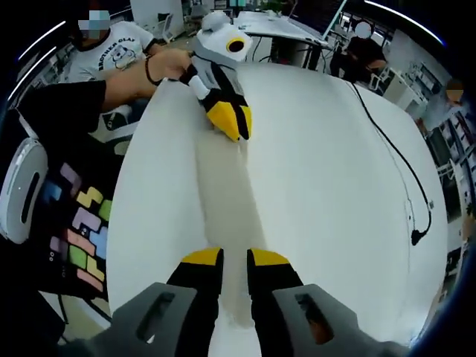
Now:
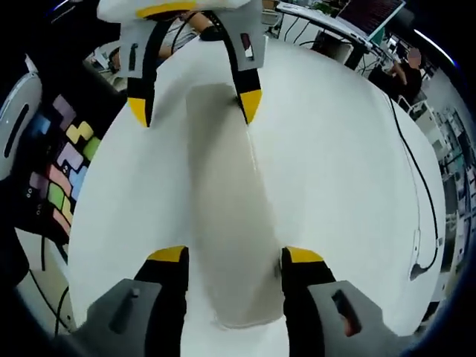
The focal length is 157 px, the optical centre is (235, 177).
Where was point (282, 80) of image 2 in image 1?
[253, 106]
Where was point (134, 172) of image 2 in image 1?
[155, 222]
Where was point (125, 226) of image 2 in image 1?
[162, 266]
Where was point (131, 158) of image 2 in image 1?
[148, 210]
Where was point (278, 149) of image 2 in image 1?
[265, 173]
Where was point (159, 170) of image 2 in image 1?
[177, 215]
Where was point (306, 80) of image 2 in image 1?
[274, 98]
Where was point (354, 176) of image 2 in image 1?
[332, 174]
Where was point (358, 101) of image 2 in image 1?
[324, 101]
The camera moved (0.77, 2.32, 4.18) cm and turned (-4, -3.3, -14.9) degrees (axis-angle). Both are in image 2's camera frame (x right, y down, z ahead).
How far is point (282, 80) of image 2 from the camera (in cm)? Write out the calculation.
Same point in image 1: (253, 106)
Lens distortion: too large to triangulate
Estimated depth ~ 21.1 cm
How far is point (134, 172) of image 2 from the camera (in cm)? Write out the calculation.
Same point in image 1: (155, 222)
Lens distortion: too large to triangulate
Estimated depth ~ 14.5 cm
